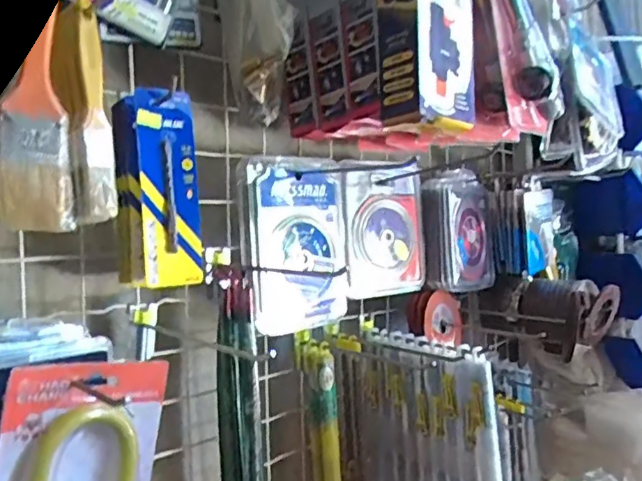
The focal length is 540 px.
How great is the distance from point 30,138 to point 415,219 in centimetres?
50.9

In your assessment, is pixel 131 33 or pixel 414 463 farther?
pixel 414 463

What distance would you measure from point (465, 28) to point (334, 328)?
0.377 meters

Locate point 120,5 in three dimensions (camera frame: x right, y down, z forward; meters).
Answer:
(-0.176, -0.206, 0.478)

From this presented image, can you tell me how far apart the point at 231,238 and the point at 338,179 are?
0.150 m

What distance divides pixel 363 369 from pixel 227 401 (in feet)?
0.701

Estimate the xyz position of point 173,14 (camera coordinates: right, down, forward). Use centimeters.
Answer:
(-14.0, -21.3, 51.4)

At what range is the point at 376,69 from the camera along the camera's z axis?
51.4 cm

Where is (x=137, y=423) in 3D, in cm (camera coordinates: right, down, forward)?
(-13.1, 13.1, 38.7)

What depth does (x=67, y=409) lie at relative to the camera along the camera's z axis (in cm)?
35.0

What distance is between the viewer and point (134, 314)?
0.518 metres

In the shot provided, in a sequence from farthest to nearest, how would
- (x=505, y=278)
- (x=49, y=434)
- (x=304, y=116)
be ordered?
(x=505, y=278), (x=304, y=116), (x=49, y=434)

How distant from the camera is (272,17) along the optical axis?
50.1cm

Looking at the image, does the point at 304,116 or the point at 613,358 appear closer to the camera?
the point at 304,116

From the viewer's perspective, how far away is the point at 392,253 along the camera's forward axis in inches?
27.94

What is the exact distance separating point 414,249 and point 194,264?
0.344 m

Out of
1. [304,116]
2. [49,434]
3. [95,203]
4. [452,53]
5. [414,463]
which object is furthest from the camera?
[414,463]

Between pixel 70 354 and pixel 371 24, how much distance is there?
0.392m

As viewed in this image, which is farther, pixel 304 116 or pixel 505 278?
pixel 505 278

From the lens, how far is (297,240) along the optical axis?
618 mm

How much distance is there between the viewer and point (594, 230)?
3.254 feet

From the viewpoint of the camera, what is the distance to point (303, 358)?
2.147 feet

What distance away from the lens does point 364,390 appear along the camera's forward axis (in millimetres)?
702
